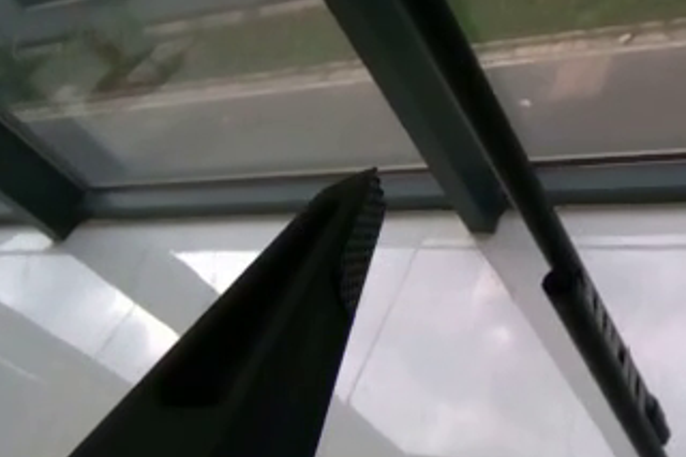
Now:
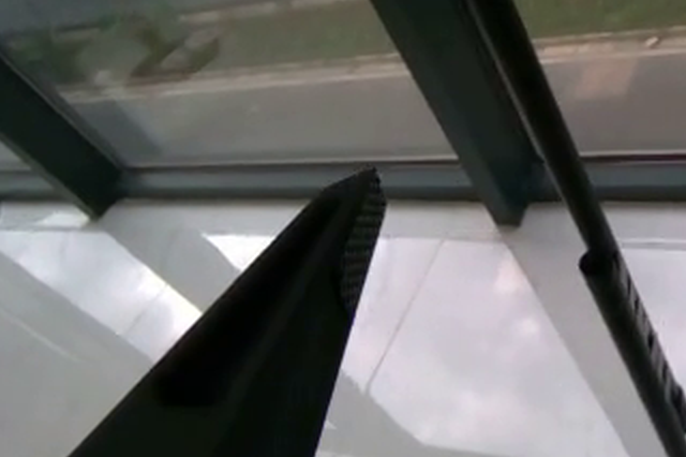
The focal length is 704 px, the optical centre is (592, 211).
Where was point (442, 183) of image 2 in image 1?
[414, 192]
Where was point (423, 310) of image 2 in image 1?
[401, 318]
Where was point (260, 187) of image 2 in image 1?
[231, 203]
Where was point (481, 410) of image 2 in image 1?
[463, 418]
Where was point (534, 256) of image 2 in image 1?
[509, 263]
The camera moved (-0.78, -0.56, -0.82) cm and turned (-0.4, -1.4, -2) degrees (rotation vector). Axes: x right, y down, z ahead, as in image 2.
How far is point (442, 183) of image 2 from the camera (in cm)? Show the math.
In image 1: (414, 192)
Lens distortion: small
Without the rotation = (414, 192) rotated by (0.4, 1.4, 2) degrees = (433, 181)
Shift in x = 433 - 442 = -9 px, too small to triangulate
Estimated depth ~ 113.1 cm
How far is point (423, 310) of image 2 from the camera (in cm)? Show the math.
In image 1: (401, 318)
Lens distortion: small
Without the rotation = (401, 318) rotated by (0.4, 1.4, 2) degrees = (416, 306)
Shift in x = 416 - 423 = -7 px, too small to triangulate
Estimated depth ~ 104.3 cm
